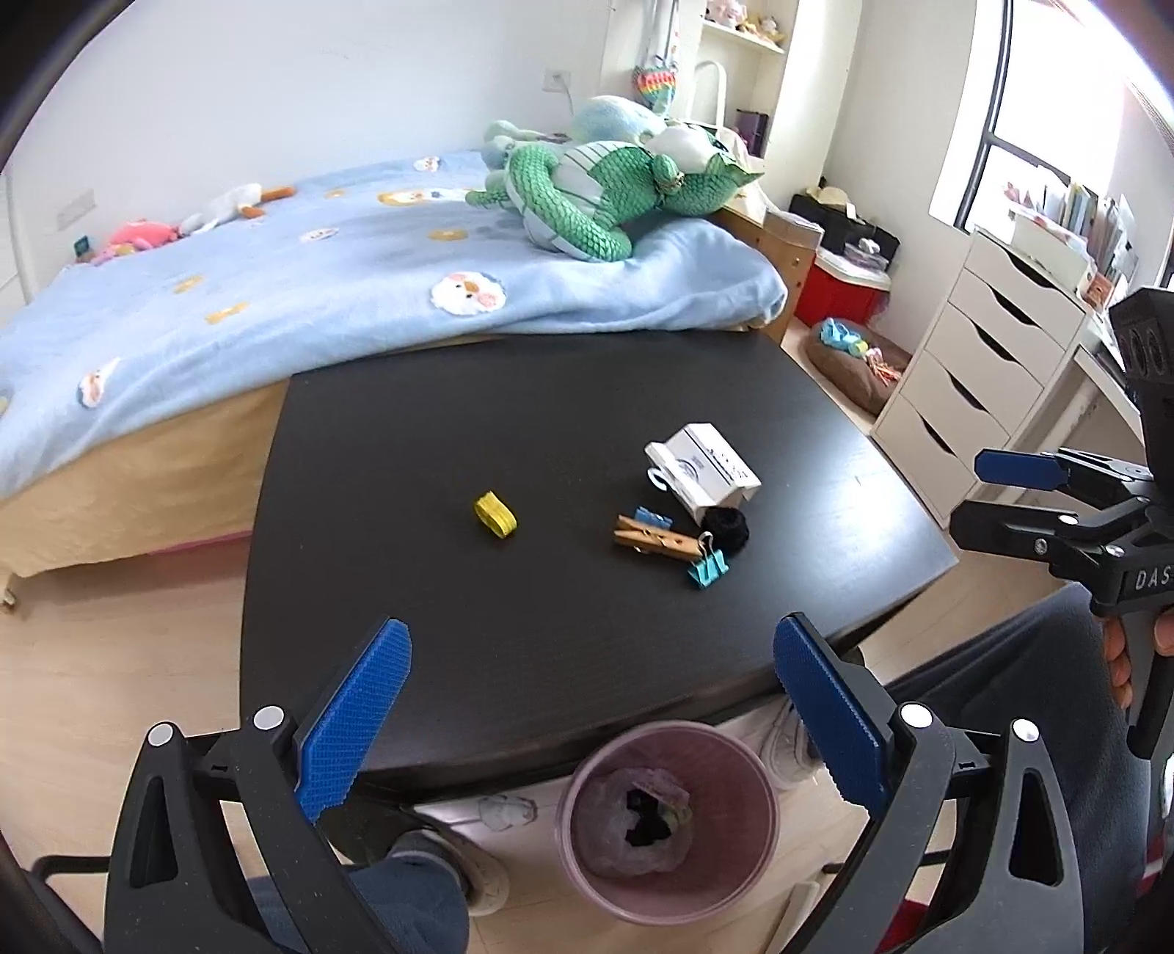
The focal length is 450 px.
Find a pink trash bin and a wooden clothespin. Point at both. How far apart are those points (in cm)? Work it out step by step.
Pink trash bin: pixel (723, 776), depth ≈ 41.2 cm
Wooden clothespin: pixel (633, 534), depth ≈ 29.7 cm
Offset in the image plane ≈ 30.4 cm
Depth offset = 41.2 - 29.7 = 11.5 cm
Straight-line distance = √(offset in the image plane² + depth offset²) = √(30.4² + 11.5²) = 32.5 cm
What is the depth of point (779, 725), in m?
0.563
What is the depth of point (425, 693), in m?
0.223
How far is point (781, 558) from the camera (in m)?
0.314
